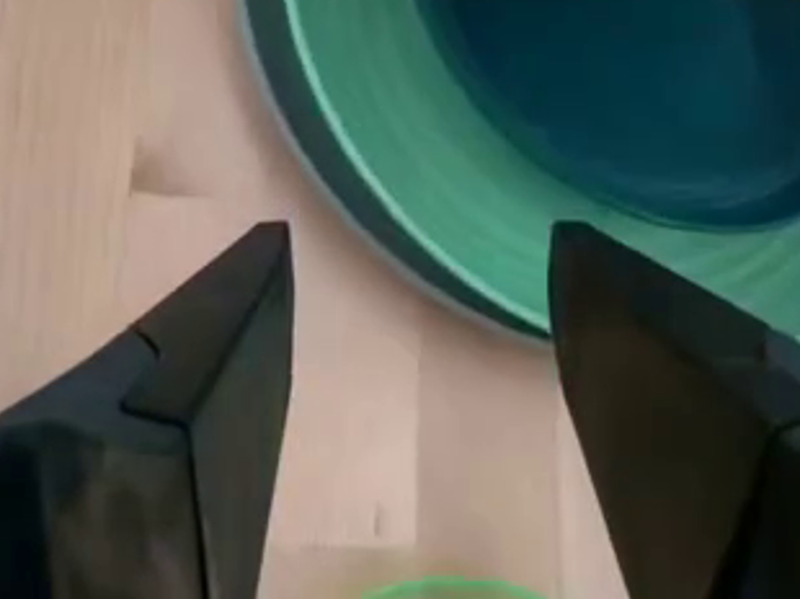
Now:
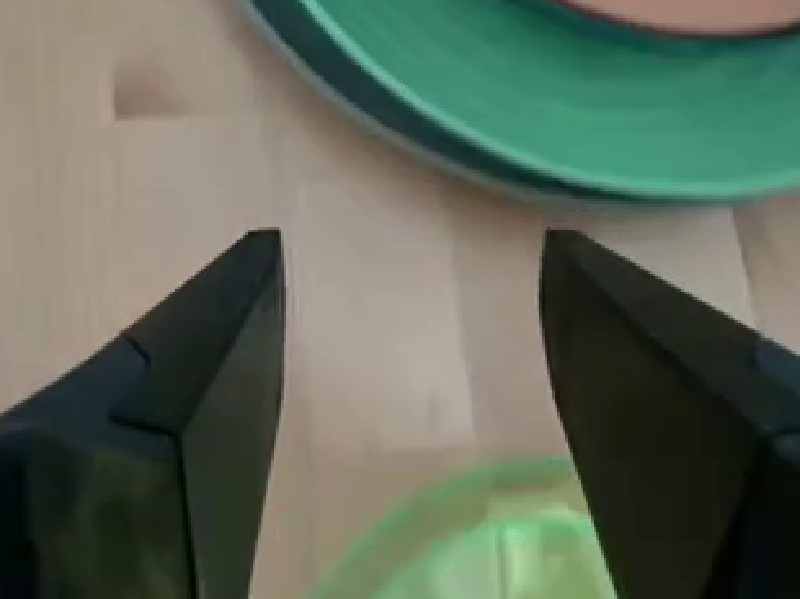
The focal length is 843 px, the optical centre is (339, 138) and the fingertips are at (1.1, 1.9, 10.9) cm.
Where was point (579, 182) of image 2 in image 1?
[533, 323]
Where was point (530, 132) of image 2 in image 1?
[498, 268]
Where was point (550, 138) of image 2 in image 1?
[517, 277]
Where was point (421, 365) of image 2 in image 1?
[376, 478]
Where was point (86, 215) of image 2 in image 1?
[89, 278]
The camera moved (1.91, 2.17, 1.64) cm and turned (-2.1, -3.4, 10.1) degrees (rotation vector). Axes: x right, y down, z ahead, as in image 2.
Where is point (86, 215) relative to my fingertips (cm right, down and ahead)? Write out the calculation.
Same point in image 1: (89, 278)
Lens distortion: small
Corrected for the turn = (89, 278) rotated by (2.1, 3.4, -10.1) degrees = (169, 281)
Shift in x = 169 - 86 = 83 px
Pixels from centre = 169 - 339 = -170 px
Depth = (focal length · move right - pixels from centre · move ahead) / shift = (843 · 1.91 - (-170) · 1.64) / 83 = (1610.13 - (-278.8)) / 83 = 1888.93 / 83 = 22.8 cm
Right of the camera = (x - centre x) · depth / focal length = (86 - 339) · 22.8 / 843 = -6.8 cm
Down from the camera = (y - centre y) · depth / focal length = (215 - 138) · 22.8 / 843 = 2.1 cm
Offset = (right, down, depth) - fingertips = (-6.8, 2.1, 22.8) - (1.1, 1.9, 10.9) = (-7.9, 0.2, 11.9) cm
Is that point where the fingertips would close? no
